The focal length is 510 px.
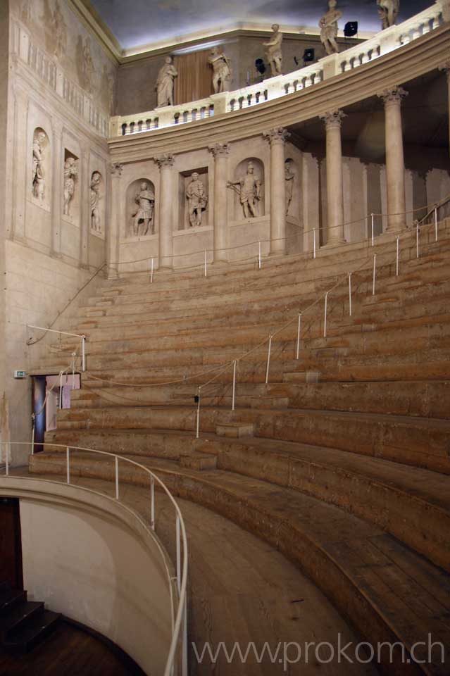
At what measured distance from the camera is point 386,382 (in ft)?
20.6

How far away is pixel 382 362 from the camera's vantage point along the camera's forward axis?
23.2 ft

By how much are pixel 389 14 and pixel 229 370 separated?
1440 centimetres

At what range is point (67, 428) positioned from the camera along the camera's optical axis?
1006cm

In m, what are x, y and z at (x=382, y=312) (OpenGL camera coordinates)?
(2.77, 0.45, -8.95)

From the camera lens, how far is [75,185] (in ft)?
59.8

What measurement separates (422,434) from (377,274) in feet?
24.0

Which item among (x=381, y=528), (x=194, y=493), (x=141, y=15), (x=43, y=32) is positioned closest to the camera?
(x=381, y=528)

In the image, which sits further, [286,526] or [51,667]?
[51,667]

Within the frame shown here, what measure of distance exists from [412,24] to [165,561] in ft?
57.9

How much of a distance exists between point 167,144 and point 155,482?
1603cm

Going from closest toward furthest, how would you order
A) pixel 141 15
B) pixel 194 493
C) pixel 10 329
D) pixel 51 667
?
pixel 194 493, pixel 51 667, pixel 10 329, pixel 141 15

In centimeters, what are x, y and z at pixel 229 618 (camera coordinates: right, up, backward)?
(4, -200, -362)

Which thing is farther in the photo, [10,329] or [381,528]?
[10,329]

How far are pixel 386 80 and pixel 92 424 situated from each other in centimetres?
1386

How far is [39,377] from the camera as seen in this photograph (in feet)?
45.4

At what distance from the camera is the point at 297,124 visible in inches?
717

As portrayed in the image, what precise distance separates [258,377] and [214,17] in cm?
1858

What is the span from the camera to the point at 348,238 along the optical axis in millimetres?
19578

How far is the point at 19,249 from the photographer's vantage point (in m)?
14.5

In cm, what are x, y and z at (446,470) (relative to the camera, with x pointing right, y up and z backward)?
(193, -115, -441)

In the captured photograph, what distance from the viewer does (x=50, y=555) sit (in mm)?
8961

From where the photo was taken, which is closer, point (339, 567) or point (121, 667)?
point (339, 567)
